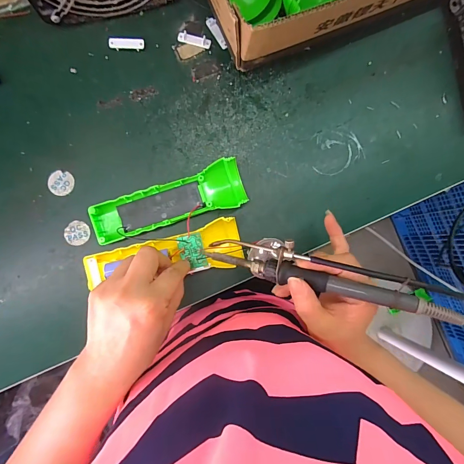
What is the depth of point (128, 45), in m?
0.333
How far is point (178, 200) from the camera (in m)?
0.314
